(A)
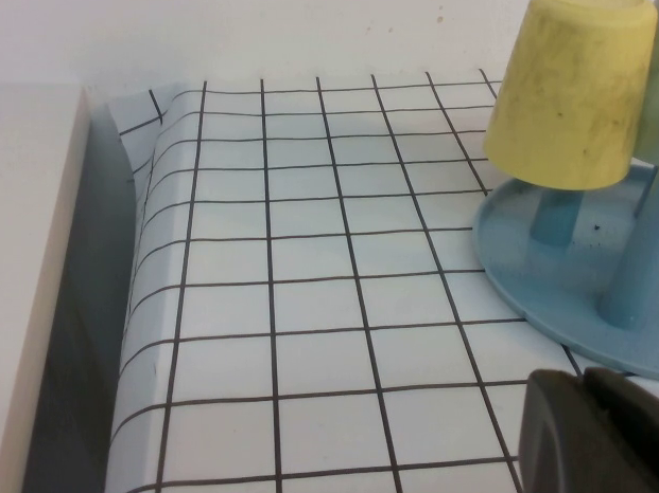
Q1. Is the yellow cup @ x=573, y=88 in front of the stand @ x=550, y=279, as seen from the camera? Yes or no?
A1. yes

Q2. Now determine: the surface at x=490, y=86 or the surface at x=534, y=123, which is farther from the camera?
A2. surface at x=490, y=86

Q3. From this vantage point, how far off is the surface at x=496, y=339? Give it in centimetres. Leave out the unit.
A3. 33.4

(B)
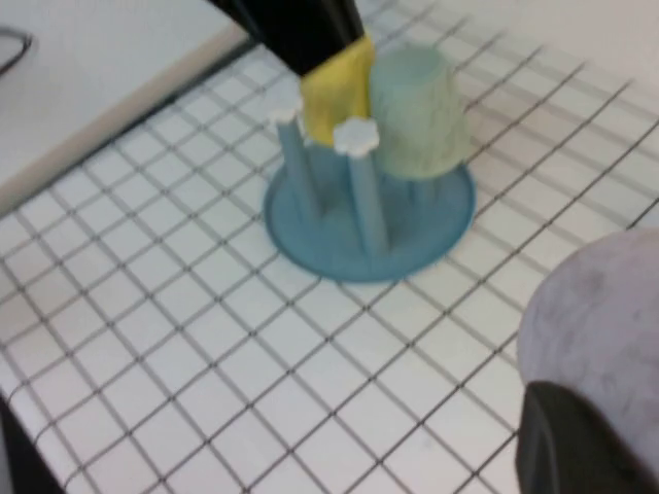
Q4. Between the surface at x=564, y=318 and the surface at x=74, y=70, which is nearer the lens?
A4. surface at x=564, y=318

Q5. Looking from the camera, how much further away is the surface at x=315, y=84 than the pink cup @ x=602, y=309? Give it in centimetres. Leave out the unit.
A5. 37.1

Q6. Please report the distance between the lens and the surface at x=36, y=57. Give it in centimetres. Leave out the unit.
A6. 77.4

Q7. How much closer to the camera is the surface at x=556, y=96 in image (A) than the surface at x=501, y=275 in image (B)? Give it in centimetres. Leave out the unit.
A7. 17.6

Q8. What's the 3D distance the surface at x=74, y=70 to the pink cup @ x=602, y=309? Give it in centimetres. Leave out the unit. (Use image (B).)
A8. 76.1

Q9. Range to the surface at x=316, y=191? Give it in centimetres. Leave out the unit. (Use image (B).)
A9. 53.7

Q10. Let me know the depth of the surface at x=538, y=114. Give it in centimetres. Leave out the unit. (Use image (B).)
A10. 58.9

